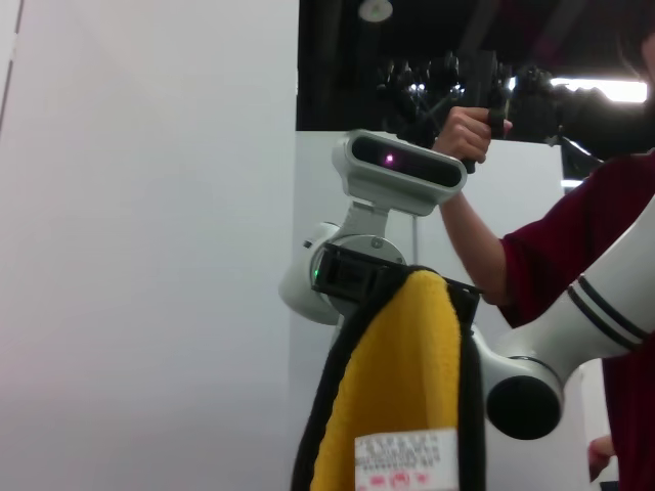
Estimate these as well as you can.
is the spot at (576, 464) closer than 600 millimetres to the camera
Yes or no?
No
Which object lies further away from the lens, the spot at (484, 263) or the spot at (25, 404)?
The spot at (484, 263)
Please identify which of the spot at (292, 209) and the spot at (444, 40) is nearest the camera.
The spot at (292, 209)
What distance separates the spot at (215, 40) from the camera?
About 934 millimetres
